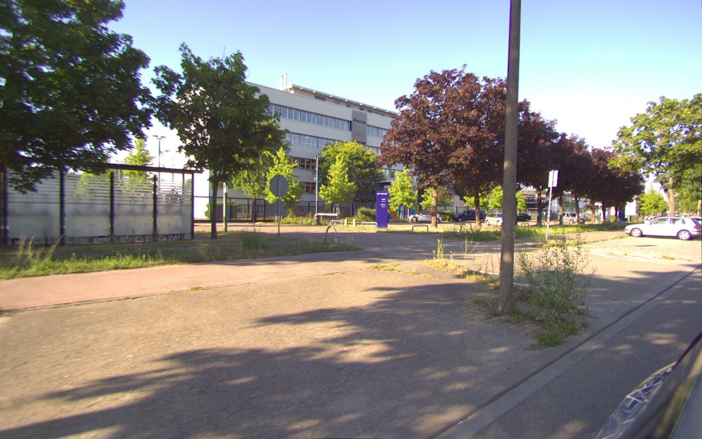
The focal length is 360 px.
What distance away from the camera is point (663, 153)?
27.6 m

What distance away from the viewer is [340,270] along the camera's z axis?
27.0 feet

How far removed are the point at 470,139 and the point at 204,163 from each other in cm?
1738

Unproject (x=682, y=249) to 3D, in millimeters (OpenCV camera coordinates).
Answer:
(14756, 1430, 15945)

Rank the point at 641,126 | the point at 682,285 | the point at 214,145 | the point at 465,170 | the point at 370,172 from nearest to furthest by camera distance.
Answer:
the point at 682,285 < the point at 214,145 < the point at 465,170 < the point at 641,126 < the point at 370,172

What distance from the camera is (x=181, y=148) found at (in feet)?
43.5

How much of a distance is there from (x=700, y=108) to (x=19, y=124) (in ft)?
127

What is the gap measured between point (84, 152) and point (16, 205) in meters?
4.07

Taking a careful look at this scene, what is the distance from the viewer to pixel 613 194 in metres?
50.5

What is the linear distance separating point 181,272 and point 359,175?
46.3 meters

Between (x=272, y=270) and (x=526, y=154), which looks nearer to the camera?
(x=272, y=270)

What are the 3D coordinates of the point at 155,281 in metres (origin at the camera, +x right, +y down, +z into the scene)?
(-3.47, 1.15, 6.59)

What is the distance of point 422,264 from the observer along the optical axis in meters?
9.31

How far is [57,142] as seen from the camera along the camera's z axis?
10.8 metres

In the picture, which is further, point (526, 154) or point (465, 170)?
point (526, 154)

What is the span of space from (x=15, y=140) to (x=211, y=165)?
18.0 feet

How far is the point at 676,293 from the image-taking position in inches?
280

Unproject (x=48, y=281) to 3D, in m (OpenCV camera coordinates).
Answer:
(-5.14, 1.10, 6.26)

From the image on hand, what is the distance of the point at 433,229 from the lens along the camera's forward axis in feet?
77.0

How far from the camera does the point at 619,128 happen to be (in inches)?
1131

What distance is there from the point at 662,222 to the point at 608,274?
2136 centimetres

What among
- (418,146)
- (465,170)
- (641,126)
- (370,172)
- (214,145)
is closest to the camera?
(214,145)

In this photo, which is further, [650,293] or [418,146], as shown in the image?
[418,146]
